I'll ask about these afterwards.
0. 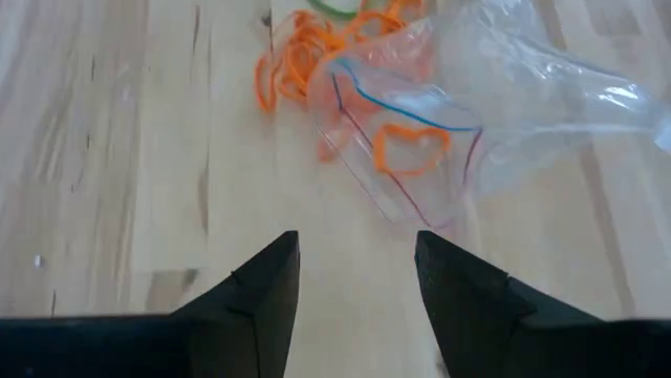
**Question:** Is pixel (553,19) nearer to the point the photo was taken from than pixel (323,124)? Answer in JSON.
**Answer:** {"answer": false}

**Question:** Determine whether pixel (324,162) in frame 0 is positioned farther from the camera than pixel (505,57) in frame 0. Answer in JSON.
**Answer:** {"answer": false}

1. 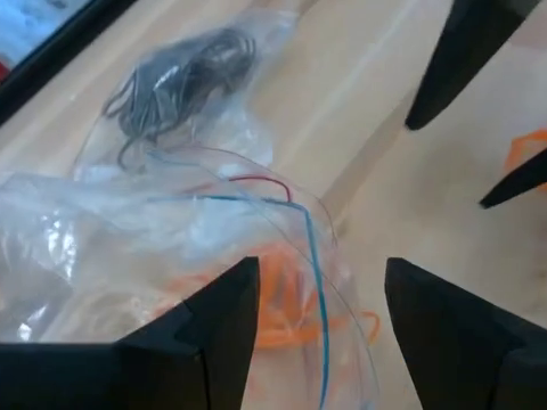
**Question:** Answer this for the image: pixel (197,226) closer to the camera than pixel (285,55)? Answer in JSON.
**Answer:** {"answer": true}

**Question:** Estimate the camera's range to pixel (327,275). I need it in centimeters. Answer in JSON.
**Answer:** {"answer_cm": 17.1}

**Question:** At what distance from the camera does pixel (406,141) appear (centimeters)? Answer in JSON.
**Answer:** {"answer_cm": 19.4}

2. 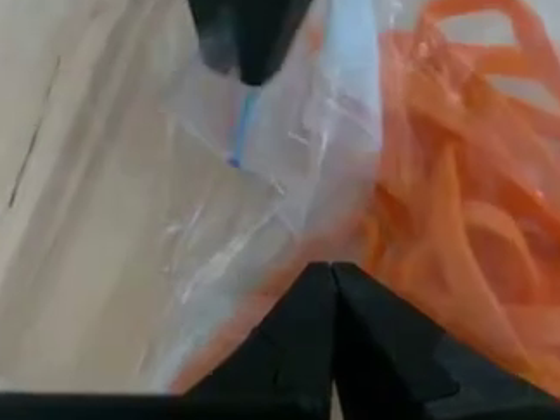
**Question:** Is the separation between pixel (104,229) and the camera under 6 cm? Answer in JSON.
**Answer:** {"answer": false}

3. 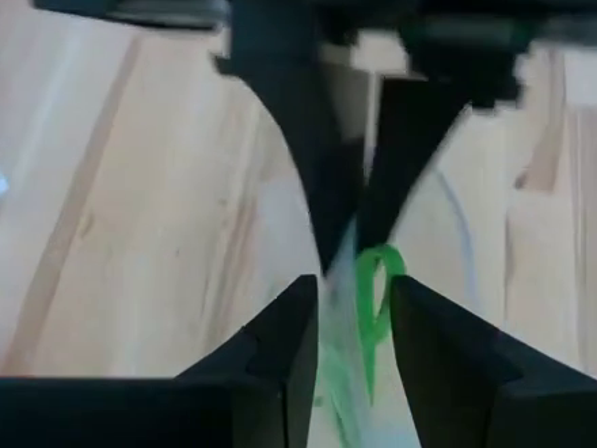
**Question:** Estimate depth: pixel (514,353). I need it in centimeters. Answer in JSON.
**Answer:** {"answer_cm": 6.5}

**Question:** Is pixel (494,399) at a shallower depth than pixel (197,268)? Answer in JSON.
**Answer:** {"answer": true}

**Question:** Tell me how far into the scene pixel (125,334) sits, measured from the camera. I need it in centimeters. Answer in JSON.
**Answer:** {"answer_cm": 25.0}

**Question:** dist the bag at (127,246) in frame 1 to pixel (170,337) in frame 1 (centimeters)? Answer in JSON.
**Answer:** {"answer_cm": 17.0}

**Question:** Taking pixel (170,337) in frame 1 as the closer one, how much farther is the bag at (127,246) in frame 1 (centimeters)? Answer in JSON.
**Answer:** {"answer_cm": 15.6}

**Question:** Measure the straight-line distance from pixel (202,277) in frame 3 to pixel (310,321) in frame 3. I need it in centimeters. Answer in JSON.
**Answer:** {"answer_cm": 19.2}

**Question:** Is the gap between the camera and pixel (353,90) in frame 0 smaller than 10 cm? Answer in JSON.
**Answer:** {"answer": false}

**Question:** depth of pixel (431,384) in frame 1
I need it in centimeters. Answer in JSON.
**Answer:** {"answer_cm": 7.3}

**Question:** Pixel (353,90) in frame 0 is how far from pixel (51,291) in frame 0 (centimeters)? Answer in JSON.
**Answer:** {"answer_cm": 22.1}

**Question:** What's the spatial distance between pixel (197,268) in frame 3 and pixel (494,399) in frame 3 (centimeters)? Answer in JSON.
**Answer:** {"answer_cm": 22.6}

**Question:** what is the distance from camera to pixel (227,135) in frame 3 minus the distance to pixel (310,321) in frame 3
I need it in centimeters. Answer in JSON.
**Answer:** {"answer_cm": 21.3}

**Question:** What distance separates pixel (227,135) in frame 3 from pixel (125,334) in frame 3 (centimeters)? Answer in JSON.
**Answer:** {"answer_cm": 13.9}

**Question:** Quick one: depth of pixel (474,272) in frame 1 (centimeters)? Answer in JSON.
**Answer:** {"answer_cm": 15.2}

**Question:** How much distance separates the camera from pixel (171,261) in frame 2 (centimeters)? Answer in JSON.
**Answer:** {"answer_cm": 11.8}

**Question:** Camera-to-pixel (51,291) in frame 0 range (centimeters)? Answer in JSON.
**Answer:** {"answer_cm": 19.0}

